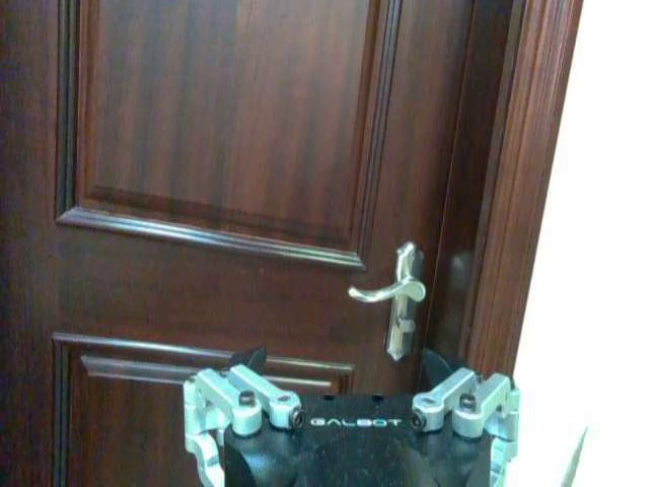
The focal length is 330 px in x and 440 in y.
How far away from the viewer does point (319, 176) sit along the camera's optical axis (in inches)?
19.41

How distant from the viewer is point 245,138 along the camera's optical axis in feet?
1.551

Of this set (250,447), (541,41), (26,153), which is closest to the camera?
(250,447)

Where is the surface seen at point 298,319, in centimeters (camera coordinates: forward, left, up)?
(51.3, 4.9, -8.2)

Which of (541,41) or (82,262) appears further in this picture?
(82,262)

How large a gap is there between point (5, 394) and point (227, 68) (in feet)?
1.545

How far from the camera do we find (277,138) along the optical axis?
0.479 meters

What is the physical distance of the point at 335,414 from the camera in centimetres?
13.2

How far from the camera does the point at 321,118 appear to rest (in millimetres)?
483

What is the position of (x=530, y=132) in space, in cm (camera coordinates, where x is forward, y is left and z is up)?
(40.9, -25.1, 10.9)

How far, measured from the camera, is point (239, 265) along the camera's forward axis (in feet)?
1.610

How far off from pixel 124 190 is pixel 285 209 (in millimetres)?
226

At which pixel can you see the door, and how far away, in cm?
(223, 152), 47.1 cm

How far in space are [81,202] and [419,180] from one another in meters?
0.489

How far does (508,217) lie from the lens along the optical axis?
420 millimetres

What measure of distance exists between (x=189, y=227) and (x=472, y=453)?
1.477 feet

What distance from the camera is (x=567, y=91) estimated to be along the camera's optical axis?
0.429 metres

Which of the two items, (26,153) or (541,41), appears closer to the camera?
(541,41)
